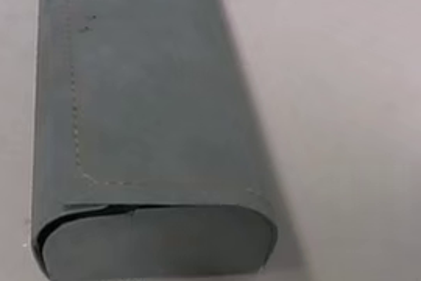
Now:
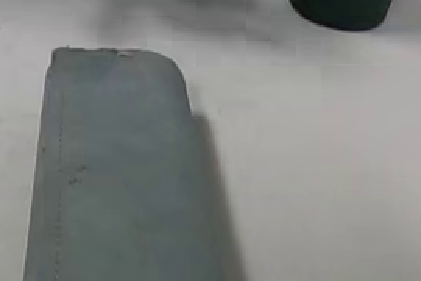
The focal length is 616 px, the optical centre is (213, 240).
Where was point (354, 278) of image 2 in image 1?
[381, 147]
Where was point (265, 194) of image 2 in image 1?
[284, 63]
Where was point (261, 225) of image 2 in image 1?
[281, 93]
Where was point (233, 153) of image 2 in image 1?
[247, 22]
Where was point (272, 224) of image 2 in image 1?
[292, 92]
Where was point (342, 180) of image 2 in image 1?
[363, 52]
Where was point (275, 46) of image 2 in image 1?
out of view
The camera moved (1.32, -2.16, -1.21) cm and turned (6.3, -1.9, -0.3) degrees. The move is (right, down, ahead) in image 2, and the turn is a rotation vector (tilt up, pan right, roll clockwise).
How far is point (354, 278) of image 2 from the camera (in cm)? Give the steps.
In image 1: (381, 147)
Lens distortion: small
With the camera's turn undone = (381, 147) rotated by (-6.3, 1.9, 0.3) degrees = (402, 216)
Shift in y = 216 - 278 = -62 px
Pixels from centre = 216 - 240 = -24 px
Depth = (focal length * move down - pixels from centre * move ahead) / shift = (616 * (-2.16) - (-24) * (-1.21)) / (-62) = (-1330.56 - 29.04) / (-62) = -1359.6 / (-62) = 21.9 cm
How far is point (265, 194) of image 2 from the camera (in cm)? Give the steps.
In image 1: (284, 63)
Lens distortion: small
With the camera's turn undone = (284, 63) rotated by (-6.3, 1.9, 0.3) degrees = (304, 134)
Shift in y = 134 - 194 = -60 px
Pixels from centre = 134 - 240 = -106 px
Depth = (focal length * move down - pixels from centre * move ahead) / shift = (616 * (-2.16) - (-106) * (-1.21)) / (-60) = (-1330.56 - 128.26) / (-60) = -1458.82 / (-60) = 24.3 cm
